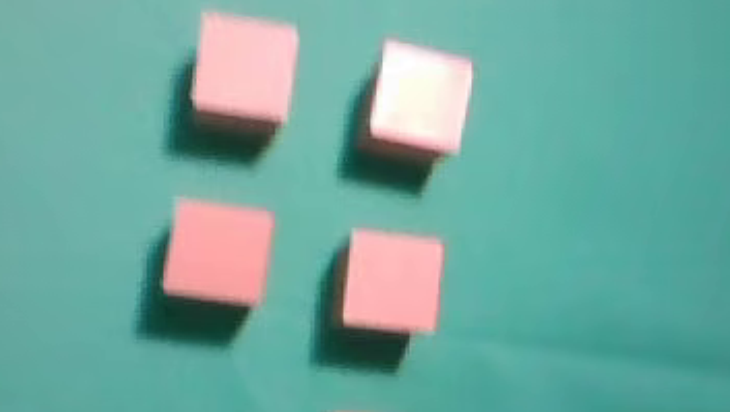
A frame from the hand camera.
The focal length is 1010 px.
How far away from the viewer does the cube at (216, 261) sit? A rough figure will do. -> 29cm
